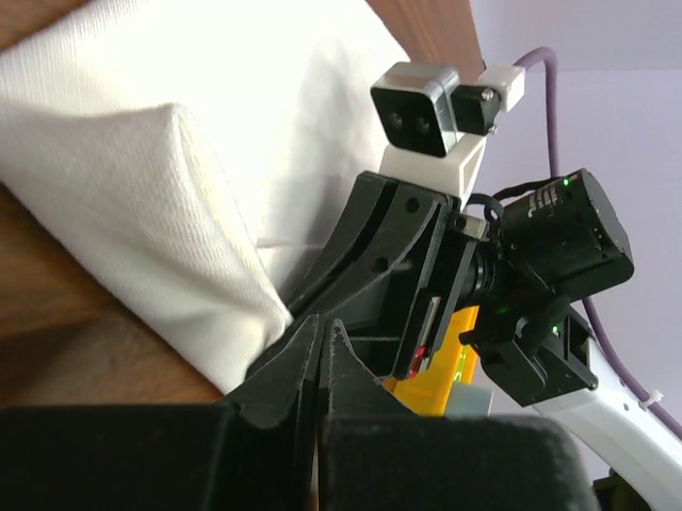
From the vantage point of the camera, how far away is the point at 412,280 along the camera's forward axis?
21.1 cm

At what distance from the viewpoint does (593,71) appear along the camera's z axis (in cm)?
74.2

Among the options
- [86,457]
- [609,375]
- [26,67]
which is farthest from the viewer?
[609,375]

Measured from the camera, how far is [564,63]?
2.259 ft

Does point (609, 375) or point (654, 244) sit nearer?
point (609, 375)

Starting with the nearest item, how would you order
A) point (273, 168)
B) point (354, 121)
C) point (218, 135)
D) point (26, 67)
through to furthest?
point (26, 67)
point (218, 135)
point (273, 168)
point (354, 121)

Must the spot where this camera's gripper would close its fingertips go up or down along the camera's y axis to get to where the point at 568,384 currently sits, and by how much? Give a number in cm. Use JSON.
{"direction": "down", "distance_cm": 6.4}

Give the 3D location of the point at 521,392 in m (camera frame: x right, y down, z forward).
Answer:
(0.126, 0.097, 0.300)

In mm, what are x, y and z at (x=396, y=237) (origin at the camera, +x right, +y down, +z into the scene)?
(24, -10, 201)

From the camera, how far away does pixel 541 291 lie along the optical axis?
10.66 inches

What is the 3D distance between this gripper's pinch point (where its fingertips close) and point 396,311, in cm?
7.7

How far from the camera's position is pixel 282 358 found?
0.103 meters

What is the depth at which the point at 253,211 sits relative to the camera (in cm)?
18.5

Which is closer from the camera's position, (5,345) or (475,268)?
(5,345)

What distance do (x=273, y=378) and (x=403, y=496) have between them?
0.213 feet

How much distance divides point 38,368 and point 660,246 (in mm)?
880

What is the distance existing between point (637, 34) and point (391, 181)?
0.591 meters

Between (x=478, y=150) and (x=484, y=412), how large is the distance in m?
0.349

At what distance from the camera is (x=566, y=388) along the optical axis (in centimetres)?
29.3

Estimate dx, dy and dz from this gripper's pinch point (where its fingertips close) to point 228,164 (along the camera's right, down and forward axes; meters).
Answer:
(-0.040, -0.062, 0.018)

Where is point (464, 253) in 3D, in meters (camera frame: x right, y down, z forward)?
(0.059, -0.003, 0.212)

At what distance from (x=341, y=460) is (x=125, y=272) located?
10.8 centimetres

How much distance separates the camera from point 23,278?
0.345 ft

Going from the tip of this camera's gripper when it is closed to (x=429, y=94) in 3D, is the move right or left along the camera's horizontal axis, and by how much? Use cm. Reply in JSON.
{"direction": "right", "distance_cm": 4.7}

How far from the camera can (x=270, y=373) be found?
0.094m

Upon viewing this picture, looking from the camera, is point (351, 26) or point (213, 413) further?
point (351, 26)

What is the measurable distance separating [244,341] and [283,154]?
92mm
